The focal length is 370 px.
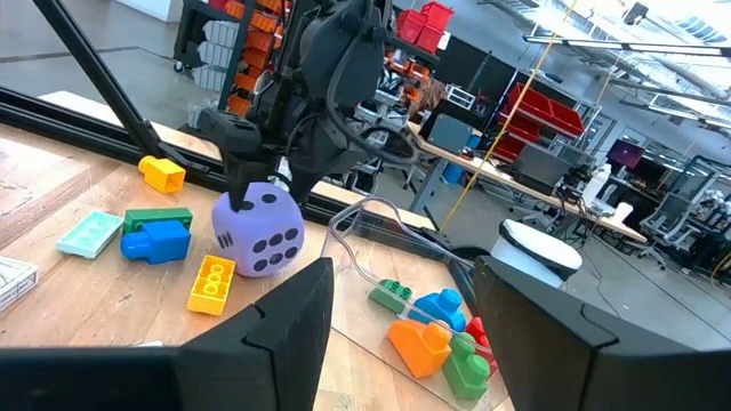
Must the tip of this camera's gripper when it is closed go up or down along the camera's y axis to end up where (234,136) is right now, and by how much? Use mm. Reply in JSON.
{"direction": "up", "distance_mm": 79}

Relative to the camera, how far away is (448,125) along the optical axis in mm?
2200

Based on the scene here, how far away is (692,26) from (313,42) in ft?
18.16

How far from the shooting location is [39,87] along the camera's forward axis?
2.30 meters

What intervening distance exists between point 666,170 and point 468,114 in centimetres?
438.4

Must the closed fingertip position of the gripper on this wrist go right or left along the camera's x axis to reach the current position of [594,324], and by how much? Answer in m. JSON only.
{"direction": "right", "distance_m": 0.029}

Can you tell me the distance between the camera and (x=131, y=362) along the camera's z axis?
3.4cm

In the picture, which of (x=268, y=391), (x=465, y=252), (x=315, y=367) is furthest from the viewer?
(x=465, y=252)

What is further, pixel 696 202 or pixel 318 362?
pixel 696 202

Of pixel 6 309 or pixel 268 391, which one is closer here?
pixel 268 391

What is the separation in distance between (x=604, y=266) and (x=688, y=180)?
1975 millimetres

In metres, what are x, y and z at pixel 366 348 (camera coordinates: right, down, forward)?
(-0.002, 0.153, 0.396)

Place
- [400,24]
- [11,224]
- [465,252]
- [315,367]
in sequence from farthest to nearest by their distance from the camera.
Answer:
[400,24]
[465,252]
[11,224]
[315,367]

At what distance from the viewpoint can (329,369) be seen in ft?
1.16

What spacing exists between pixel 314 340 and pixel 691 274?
22.967 feet

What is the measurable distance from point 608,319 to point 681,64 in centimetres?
619.0

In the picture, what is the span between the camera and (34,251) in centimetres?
33.3

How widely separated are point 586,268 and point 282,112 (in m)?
4.31

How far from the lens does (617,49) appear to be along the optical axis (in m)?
4.70

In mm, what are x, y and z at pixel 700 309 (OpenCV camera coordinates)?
(3826, 1181, 4170)

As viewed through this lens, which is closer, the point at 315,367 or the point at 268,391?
the point at 268,391

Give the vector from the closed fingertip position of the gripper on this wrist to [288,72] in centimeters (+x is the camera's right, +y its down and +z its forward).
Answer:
(-8.6, -14.7, 24.1)

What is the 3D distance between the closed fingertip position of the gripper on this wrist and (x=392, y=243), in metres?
0.53

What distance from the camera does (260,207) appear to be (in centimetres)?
40.4

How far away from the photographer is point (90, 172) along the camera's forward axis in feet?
1.54

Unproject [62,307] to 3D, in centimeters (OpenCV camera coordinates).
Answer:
(-25.0, 8.2, 29.7)

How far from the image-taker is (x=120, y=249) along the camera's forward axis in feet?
1.24
